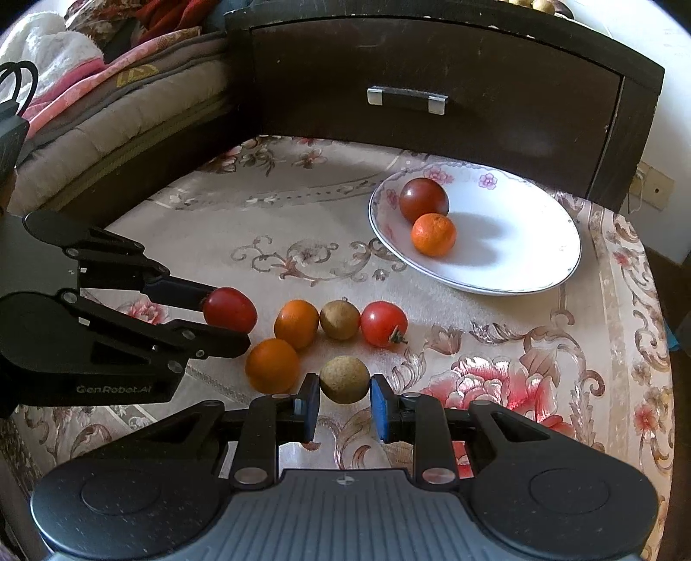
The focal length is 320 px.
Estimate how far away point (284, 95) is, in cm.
36.8
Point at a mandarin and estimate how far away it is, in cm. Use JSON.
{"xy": [433, 234], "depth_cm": 23.0}
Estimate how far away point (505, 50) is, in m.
0.216
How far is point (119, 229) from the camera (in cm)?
29.8
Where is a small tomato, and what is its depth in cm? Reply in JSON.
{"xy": [383, 324], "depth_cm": 19.5}
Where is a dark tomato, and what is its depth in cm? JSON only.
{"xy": [423, 200], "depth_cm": 24.7}
